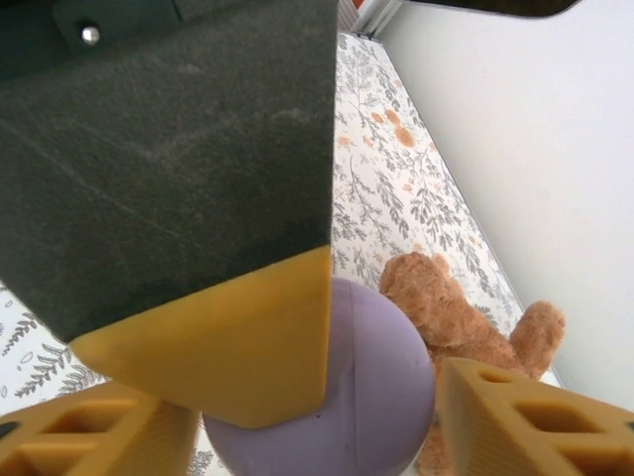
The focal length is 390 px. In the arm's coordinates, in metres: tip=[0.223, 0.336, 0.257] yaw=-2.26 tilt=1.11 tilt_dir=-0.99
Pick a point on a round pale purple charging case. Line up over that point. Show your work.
Round pale purple charging case: pixel (369, 428)
Going straight down, the gripper lands at: (320, 379)
Gap right in the image ≈ 0.000 m
Gap up in the image ≈ -0.013 m
Image right, in the arm's axes = (cos(yaw), sin(yaw)) = (cos(-2.26), sin(-2.26)) = (-0.636, -0.772)
Image up, in the arm's axes = (-sin(yaw), cos(yaw)) = (0.772, -0.636)
Move = gap right * image right + gap up * image up = 0.000 * (-0.636, -0.772) + (-0.013) * (0.772, -0.636) = (-0.010, 0.008) m
Goal = tip + move = (0.223, 0.336) + (-0.010, 0.008) = (0.213, 0.344) m
Length of the move = sqrt((-0.010)^2 + 0.008^2) = 0.013 m
Lined up before the move (within 0.02 m)? 0.013 < 0.02, so yes
